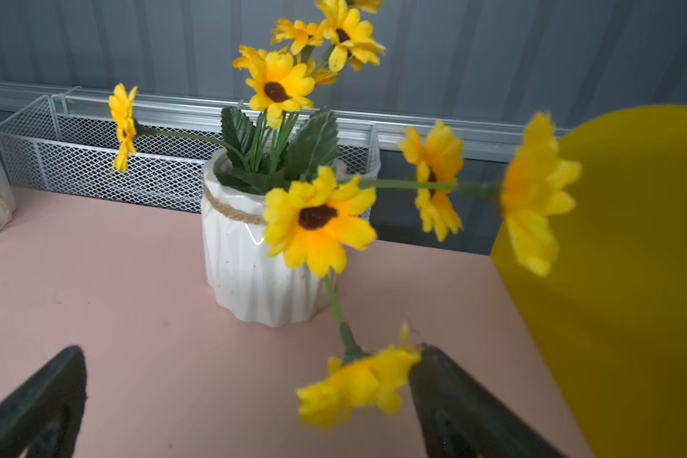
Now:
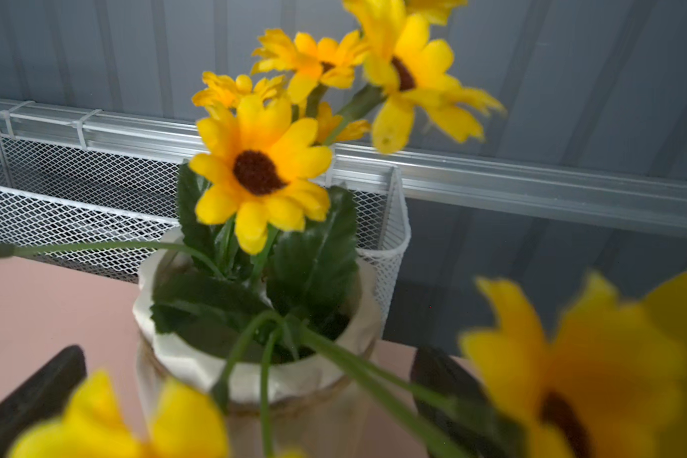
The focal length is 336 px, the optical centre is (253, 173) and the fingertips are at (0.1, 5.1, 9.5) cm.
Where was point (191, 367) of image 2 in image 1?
[241, 201]
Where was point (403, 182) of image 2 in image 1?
[378, 137]
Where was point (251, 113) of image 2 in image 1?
[272, 61]
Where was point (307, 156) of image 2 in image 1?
[301, 83]
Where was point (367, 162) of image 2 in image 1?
[355, 123]
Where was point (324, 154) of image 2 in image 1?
[310, 81]
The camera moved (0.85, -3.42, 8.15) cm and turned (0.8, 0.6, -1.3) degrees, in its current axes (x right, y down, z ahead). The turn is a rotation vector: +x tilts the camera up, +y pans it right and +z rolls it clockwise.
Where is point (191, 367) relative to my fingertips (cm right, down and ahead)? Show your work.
Match in image 1: (241, 201)
Lens distortion: small
With the camera's turn undone = (241, 201) rotated by (-0.8, -0.6, 1.3) degrees = (237, 205)
Disparity in y = 205 - 367 = -162 px
Pixels from centre = 205 - 173 = 32 px
Depth = (focal length * move down - pixels from centre * move ahead) / disparity = (336 * (-3.42) - 32 * 8.15) / (-162) = (-1149.12 - 260.8) / (-162) = -1409.92 / (-162) = 8.7 cm
Right of the camera ≈ -1.6 cm
Down from the camera ≈ 4.7 cm
From the fingertips = (right, down, depth) - fingertips = (-1.6, 4.7, 8.7) - (0.1, 5.1, 9.5) = (-1.7, -0.4, -0.8) cm
Between the fingers? yes
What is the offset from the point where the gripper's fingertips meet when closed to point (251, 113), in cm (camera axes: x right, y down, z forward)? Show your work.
Match in image 1: (272, 61)
Lens distortion: small, but non-square pixels can throw off triangulation
Estimated depth ≈ 8.7 cm
Right of the camera = (x - centre x) * depth / focal length = (251 - 253) * 8.7 / 336 = -0.1 cm
Down from the camera = (y - centre y) * depth / focal length = (113 - 173) * 8.7 / 336 = -1.6 cm
From the fingertips = (right, down, depth) - fingertips = (-0.1, -1.6, 8.7) - (0.1, 5.1, 9.5) = (-0.2, -6.7, -0.8) cm
Between the fingers? no
